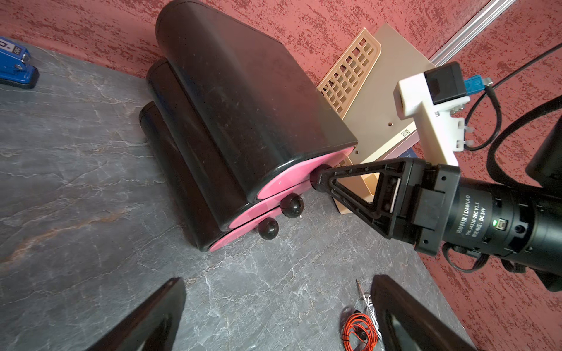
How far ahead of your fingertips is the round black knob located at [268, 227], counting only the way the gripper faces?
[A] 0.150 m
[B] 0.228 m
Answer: A
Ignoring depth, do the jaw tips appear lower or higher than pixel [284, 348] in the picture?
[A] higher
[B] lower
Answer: A
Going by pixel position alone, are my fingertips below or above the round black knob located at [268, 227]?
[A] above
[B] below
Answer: B
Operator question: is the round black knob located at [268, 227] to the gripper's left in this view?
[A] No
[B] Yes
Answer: B
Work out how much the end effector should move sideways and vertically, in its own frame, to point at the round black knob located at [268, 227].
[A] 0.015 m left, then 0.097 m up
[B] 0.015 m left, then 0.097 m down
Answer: B
